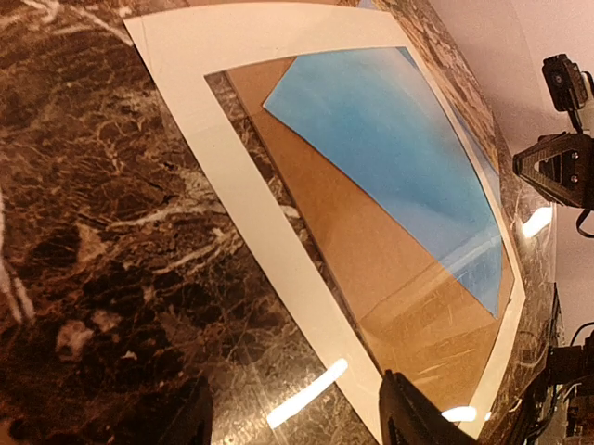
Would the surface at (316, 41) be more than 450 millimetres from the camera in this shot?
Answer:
nope
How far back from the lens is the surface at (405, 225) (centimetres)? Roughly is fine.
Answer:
That's 21 centimetres.
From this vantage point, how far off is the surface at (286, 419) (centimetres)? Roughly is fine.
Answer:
I'd say 13 centimetres.
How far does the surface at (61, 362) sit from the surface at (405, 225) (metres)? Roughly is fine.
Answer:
Estimated: 0.21 metres.
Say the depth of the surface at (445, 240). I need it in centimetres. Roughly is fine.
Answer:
24 centimetres, roughly.
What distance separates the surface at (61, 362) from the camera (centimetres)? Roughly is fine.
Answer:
About 9 centimetres from the camera.
